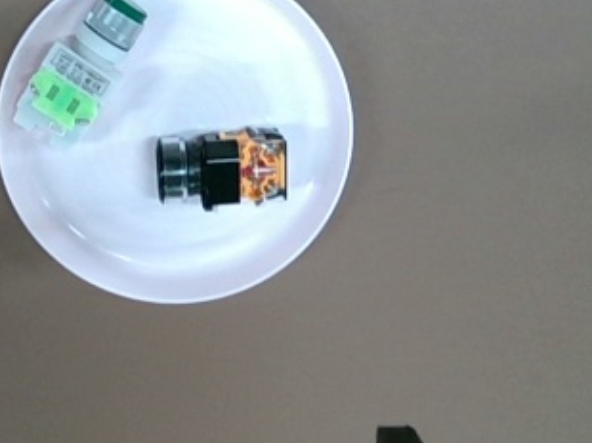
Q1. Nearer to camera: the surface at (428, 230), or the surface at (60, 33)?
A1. surface at (60, 33)

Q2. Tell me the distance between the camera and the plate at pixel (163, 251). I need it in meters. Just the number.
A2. 0.414

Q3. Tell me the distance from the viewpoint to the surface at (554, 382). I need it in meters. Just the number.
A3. 0.484

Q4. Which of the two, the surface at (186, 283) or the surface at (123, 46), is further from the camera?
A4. surface at (186, 283)

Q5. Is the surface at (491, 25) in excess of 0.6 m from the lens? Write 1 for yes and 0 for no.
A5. 0

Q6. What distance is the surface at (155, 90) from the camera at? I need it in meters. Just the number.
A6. 0.382

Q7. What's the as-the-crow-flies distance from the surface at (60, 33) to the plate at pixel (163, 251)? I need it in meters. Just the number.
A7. 0.133

